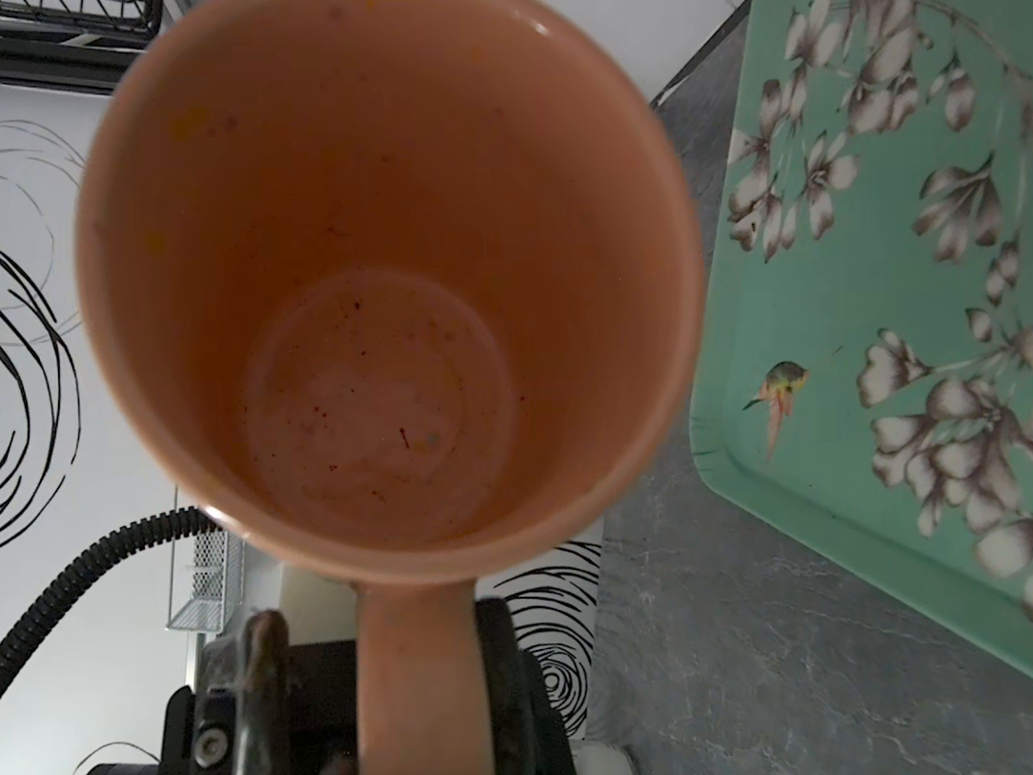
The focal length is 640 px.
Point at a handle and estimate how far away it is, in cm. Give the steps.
Location: (422, 694)
Edges: (357, 723), (488, 718)
Apparent size = √((488 - 357)² + (723 - 718)²) = 131 px
Real size ≈ 1.7 cm
Depth = focal length · real size / apparent size = 640 · 1.7 / 131 = 8.3 cm
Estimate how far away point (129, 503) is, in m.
0.65
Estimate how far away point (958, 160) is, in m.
0.25
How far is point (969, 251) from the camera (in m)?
0.24
